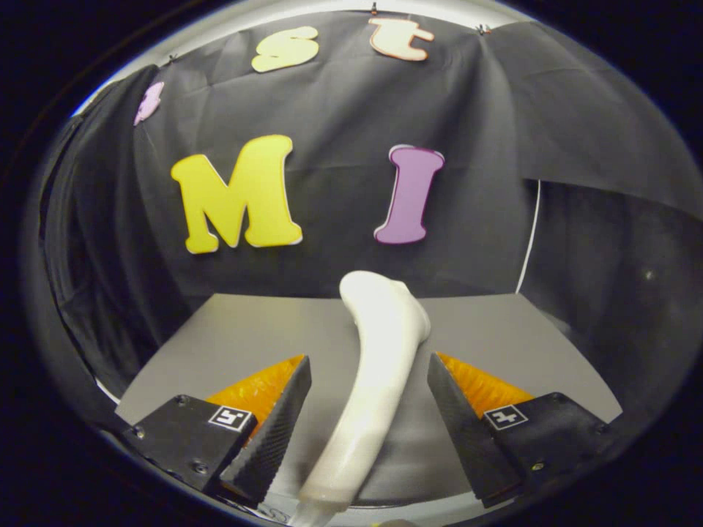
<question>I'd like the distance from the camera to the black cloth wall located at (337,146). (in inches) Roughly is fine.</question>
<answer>19 inches</answer>
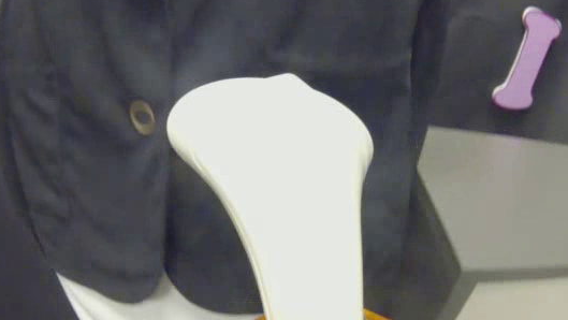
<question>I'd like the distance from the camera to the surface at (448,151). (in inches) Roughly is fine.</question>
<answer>14 inches</answer>
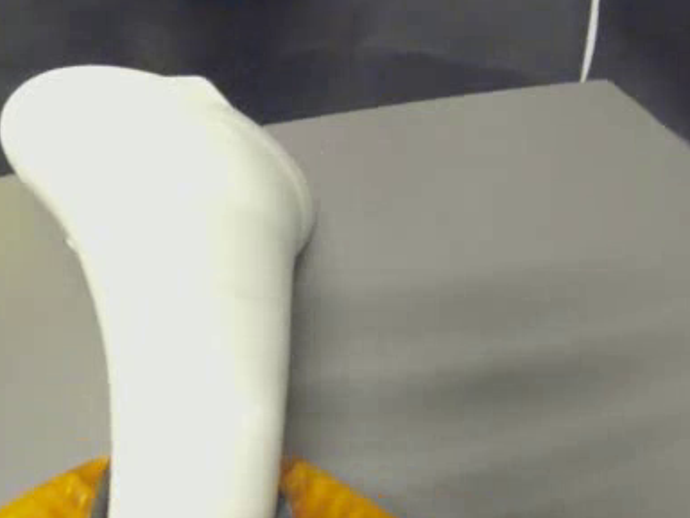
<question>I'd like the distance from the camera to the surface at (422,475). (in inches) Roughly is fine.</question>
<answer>6 inches</answer>
